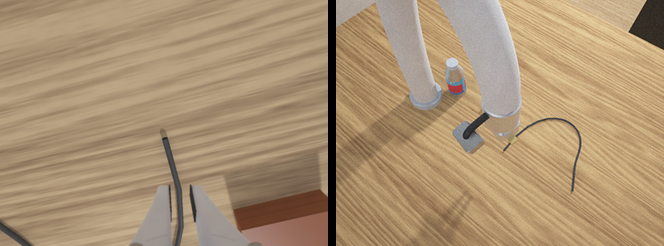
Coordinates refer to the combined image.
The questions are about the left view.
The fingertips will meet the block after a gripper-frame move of 9.6 cm to the right, 7.0 cm down and 5.4 cm forward.
